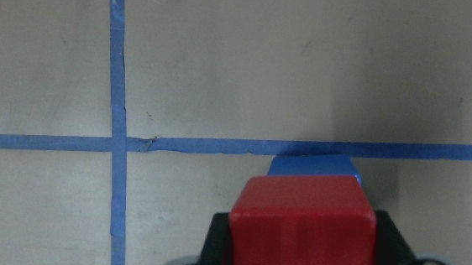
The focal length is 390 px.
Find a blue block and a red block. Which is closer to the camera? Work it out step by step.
Blue block: at (308, 163), depth ≈ 23.0 cm
Red block: at (303, 230), depth ≈ 13.3 cm
Comparison: 13.3 < 23.0
Closer: red block
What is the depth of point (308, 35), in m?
0.249
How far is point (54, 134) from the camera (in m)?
0.264
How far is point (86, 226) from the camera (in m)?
0.265
